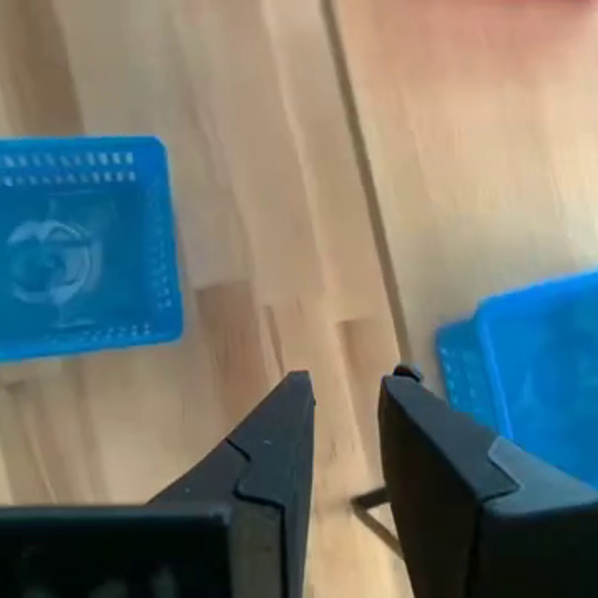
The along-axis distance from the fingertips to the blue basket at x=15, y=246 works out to 0.220 m.
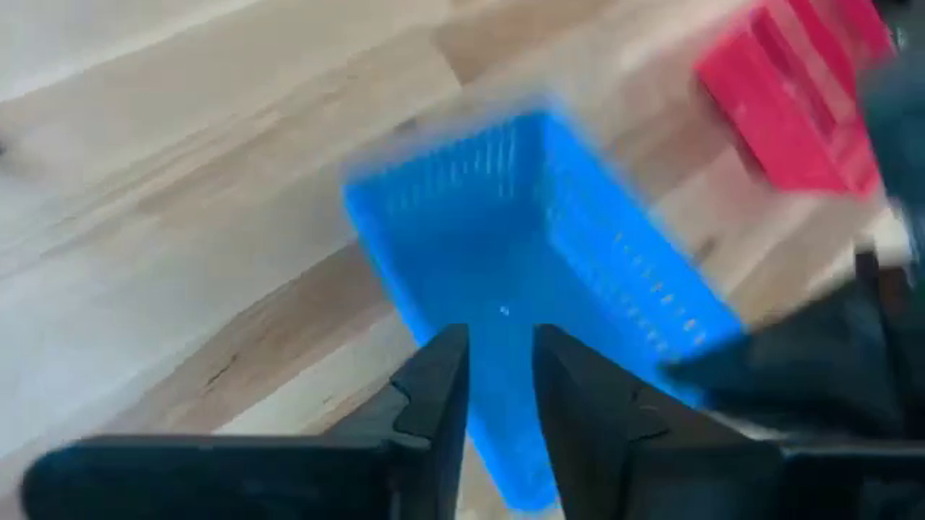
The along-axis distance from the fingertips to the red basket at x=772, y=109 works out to 0.244 m.
